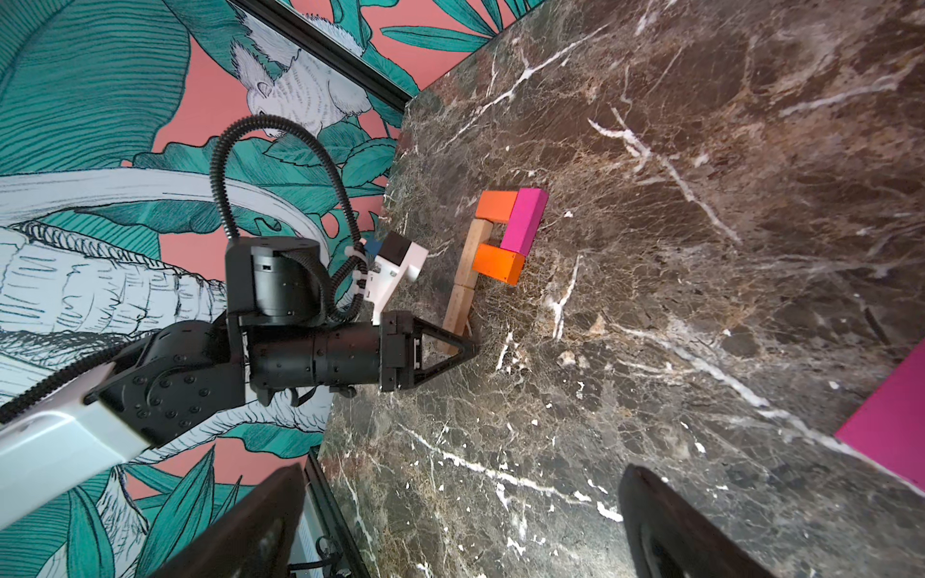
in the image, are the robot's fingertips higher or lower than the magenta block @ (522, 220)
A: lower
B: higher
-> A
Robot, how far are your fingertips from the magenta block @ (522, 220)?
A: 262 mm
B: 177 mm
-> A
